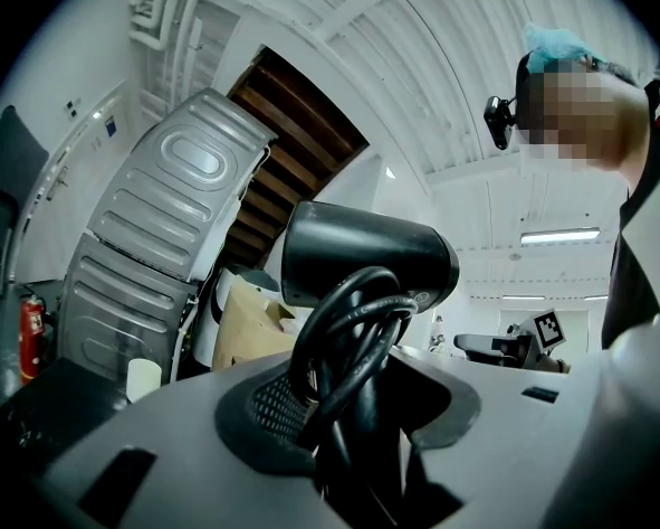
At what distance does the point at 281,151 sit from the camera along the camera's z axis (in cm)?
149.1

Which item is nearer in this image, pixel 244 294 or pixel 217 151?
pixel 217 151

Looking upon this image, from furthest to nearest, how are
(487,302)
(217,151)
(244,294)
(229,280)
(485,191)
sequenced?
(487,302) → (485,191) → (229,280) → (244,294) → (217,151)

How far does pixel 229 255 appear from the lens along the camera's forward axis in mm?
2189

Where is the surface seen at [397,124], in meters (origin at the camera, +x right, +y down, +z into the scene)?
(0.573, -1.251, 1.182)

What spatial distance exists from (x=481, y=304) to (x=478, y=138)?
15.686 feet

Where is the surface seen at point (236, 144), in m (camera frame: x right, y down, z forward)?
(-0.457, -0.572, 0.664)

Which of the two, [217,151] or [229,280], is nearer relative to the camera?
[217,151]

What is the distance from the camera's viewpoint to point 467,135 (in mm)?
1050

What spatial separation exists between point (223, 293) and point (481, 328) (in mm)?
5739

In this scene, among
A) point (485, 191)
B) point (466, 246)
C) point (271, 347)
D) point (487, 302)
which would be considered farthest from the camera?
point (487, 302)

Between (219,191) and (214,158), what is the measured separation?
16.4 centimetres

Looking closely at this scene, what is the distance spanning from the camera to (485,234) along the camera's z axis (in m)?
2.073

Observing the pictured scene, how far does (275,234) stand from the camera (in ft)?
7.153

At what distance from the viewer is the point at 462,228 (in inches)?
86.77

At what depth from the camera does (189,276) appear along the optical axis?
22.32 inches

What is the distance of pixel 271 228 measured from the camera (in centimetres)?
214.4

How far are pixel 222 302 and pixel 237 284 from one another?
0.461 meters

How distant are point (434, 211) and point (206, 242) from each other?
2.187 metres

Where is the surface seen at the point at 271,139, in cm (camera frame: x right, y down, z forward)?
(-32.3, -67.9, 78.0)

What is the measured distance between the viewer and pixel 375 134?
121.9 cm

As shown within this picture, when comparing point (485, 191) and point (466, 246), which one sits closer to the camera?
point (485, 191)

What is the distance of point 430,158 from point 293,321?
1991mm
